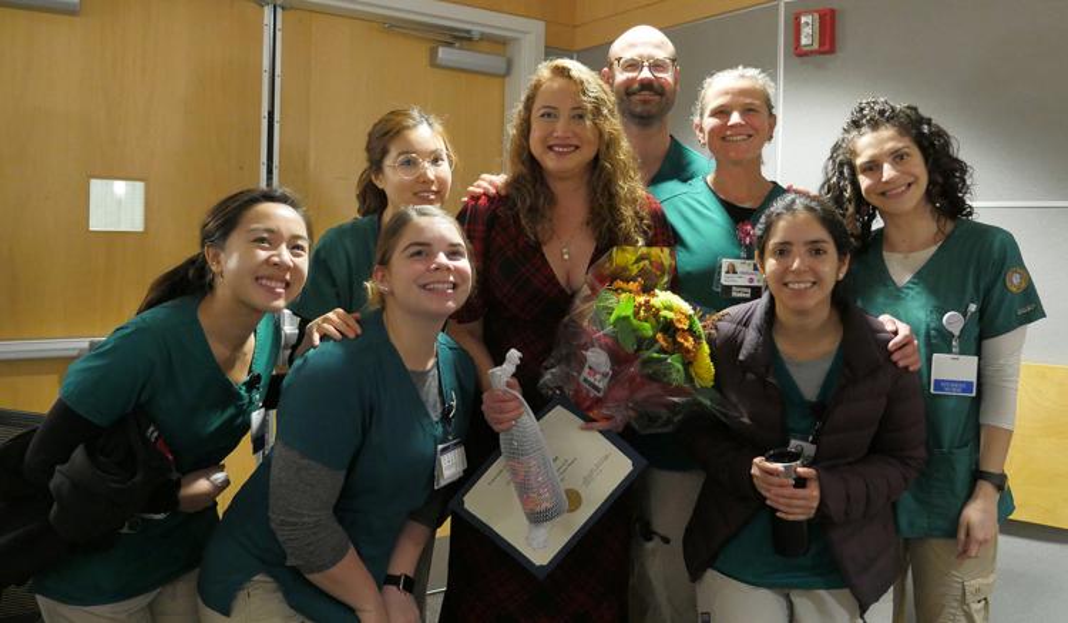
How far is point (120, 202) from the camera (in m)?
3.365
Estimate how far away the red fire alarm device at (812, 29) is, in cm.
320.7
